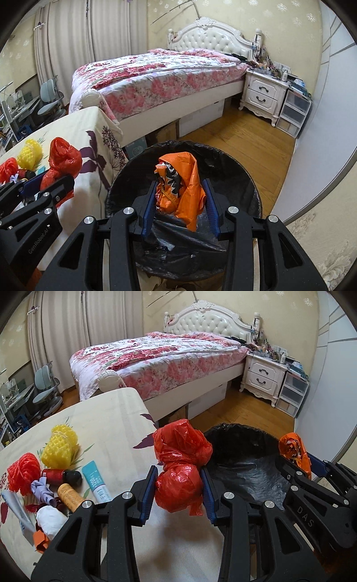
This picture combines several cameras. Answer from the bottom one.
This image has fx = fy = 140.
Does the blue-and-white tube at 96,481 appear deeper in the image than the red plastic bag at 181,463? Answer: yes
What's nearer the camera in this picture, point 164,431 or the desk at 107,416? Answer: point 164,431
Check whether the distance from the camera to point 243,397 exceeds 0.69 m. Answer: yes
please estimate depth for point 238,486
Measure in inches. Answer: about 11 in
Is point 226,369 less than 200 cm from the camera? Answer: yes
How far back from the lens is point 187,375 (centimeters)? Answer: about 82 cm
